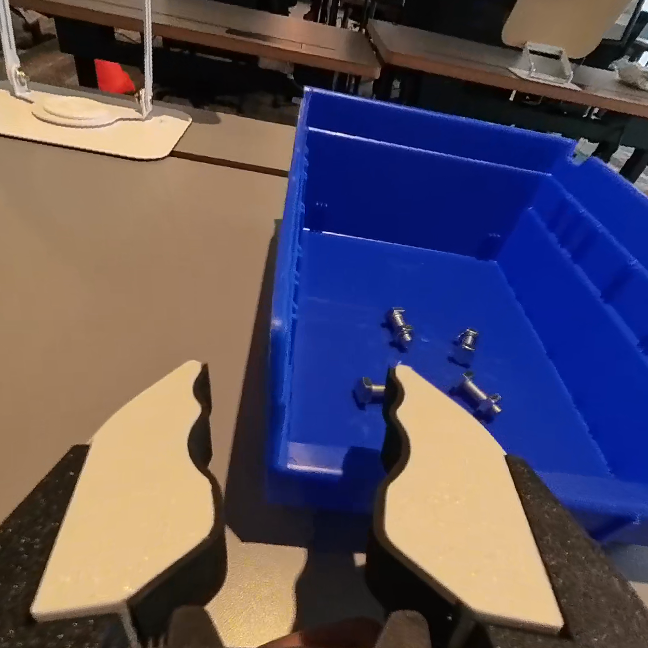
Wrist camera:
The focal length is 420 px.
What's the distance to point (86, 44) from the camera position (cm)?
156.6 cm
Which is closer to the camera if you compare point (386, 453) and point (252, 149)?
Point (386, 453)
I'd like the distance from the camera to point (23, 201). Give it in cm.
33.8 cm
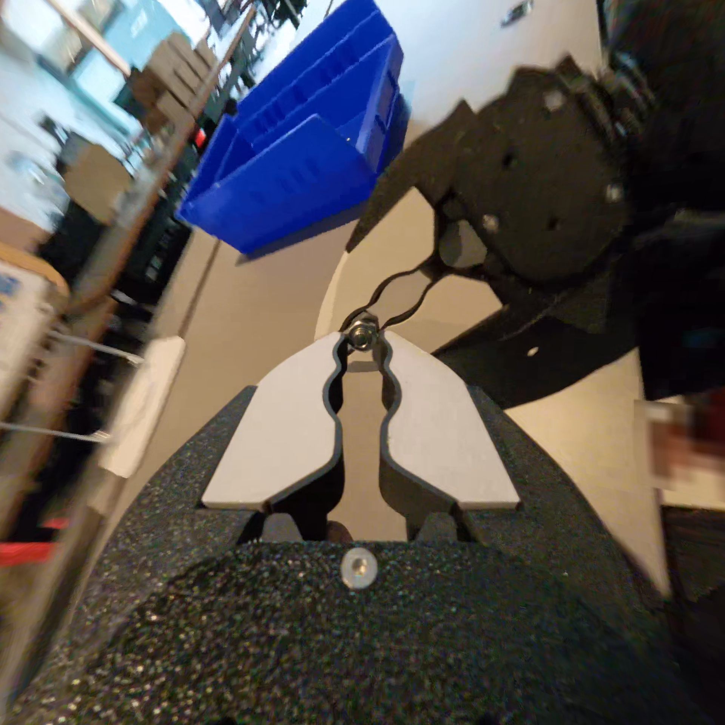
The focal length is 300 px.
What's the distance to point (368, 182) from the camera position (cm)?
32.8 cm
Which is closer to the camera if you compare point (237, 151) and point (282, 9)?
Point (237, 151)
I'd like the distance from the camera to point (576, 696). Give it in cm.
3.8 cm
